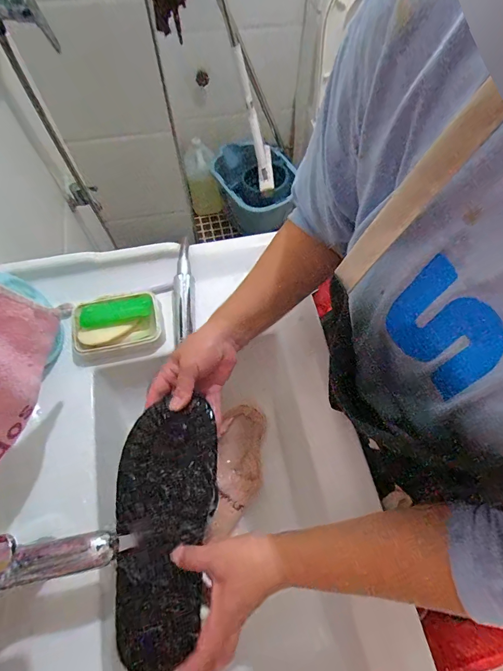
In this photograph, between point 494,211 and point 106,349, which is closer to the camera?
point 494,211

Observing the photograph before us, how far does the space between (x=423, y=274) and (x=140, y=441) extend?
33.1 centimetres

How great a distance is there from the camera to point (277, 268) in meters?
0.432

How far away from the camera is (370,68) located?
0.212 m

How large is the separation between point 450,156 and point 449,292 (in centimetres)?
7.7

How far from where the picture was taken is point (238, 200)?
1412mm

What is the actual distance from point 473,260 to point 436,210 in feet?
0.119

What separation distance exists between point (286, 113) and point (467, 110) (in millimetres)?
1639

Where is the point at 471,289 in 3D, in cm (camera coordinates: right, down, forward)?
(13.1, -2.7, 20.6)

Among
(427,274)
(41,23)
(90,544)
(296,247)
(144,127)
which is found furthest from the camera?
(144,127)

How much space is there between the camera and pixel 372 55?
210 millimetres

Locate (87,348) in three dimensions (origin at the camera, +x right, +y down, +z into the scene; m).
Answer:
(-0.231, 0.019, 0.500)

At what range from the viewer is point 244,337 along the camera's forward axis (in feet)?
1.449

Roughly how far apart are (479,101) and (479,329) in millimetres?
119

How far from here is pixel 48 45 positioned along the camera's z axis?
0.669 m

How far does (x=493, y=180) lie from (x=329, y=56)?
4.455ft

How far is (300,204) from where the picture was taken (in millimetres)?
395

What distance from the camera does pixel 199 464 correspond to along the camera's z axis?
40.4 cm

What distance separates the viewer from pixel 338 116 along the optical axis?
257mm

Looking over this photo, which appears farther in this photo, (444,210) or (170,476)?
(170,476)

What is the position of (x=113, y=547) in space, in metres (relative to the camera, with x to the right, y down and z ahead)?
(-0.129, 0.198, 0.328)

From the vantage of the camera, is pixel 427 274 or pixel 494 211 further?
pixel 427 274

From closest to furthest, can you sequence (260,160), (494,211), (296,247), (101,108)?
(494,211) → (296,247) → (101,108) → (260,160)
